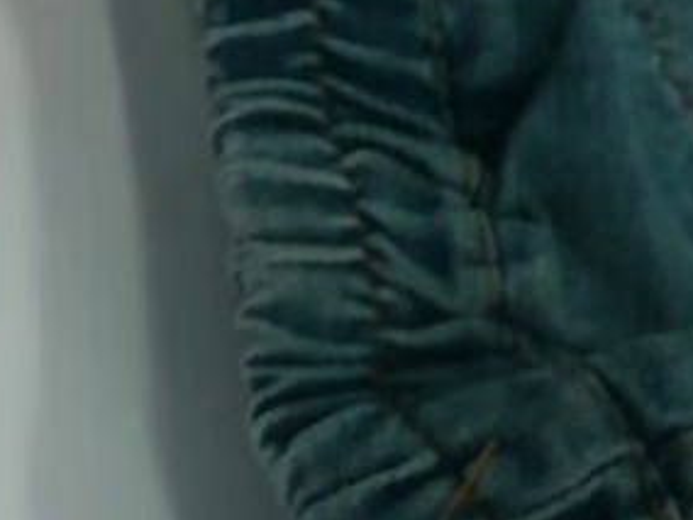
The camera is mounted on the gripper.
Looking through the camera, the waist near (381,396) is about 194 mm away.
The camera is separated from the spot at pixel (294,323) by 192 mm.
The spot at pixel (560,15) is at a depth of 238 mm.
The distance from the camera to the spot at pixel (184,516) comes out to 191 mm.
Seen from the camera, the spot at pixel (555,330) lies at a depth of 212 mm.
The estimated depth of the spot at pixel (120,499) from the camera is 187 mm.
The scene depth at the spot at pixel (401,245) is 204 mm.
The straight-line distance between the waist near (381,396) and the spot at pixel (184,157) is 46 mm.
